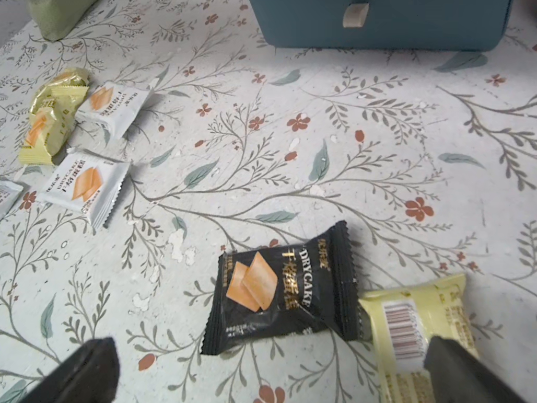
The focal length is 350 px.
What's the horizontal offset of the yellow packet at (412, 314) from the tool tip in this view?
right by 2.5 inches
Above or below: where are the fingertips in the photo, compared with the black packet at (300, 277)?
below
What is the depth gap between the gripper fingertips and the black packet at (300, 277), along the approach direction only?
approx. 3.0 inches
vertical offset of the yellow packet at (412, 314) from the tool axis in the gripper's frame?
down by 1.6 inches
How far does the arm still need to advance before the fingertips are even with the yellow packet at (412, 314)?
approx. 2.0 inches
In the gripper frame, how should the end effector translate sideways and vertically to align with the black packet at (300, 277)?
right by 0.6 inches, down by 1.8 inches
